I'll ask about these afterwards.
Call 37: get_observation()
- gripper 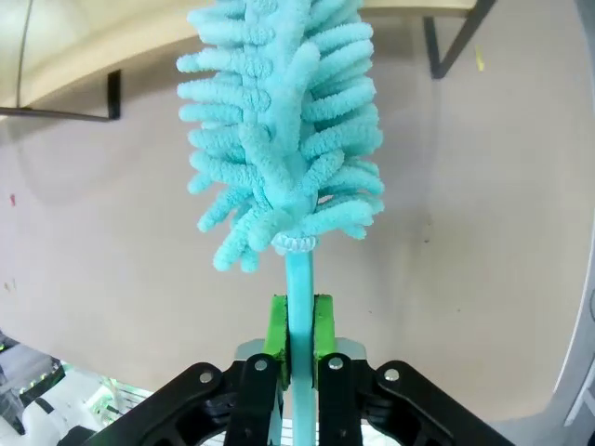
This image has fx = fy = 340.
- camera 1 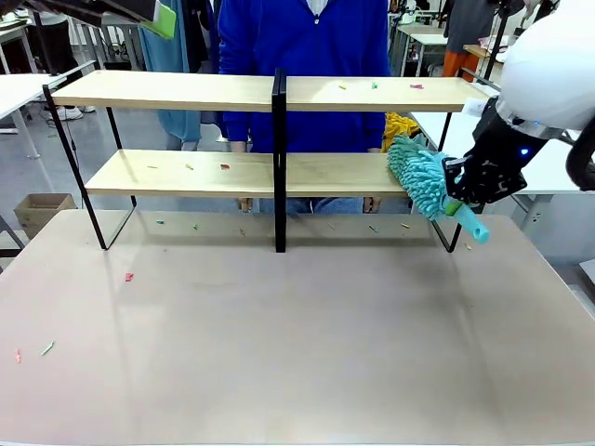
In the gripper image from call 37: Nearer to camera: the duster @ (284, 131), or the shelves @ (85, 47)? The duster
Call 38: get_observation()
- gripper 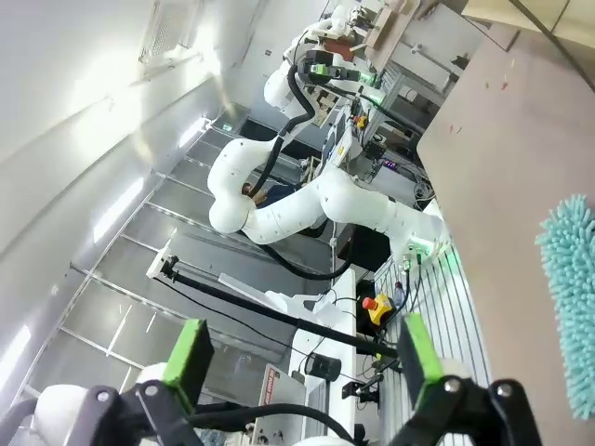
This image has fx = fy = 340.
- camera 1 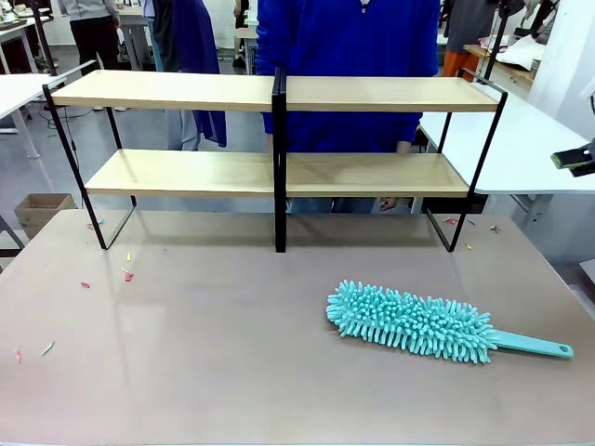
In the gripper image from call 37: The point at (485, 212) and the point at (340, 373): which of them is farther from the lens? The point at (485, 212)
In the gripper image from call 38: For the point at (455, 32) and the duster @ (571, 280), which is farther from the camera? The point at (455, 32)
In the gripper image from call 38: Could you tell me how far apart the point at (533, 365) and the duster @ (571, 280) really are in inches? Roughly 5.3 inches
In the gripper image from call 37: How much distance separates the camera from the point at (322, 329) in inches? Roughly 4.7 inches
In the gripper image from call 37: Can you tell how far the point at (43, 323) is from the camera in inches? Roughly 20.9 inches
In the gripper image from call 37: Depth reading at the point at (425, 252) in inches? Roughly 13.6 inches
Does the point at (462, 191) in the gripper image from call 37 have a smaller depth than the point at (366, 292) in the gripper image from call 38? Yes
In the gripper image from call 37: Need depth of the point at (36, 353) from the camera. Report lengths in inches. Roughly 68.1 inches
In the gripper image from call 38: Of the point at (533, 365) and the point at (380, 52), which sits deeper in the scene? The point at (380, 52)
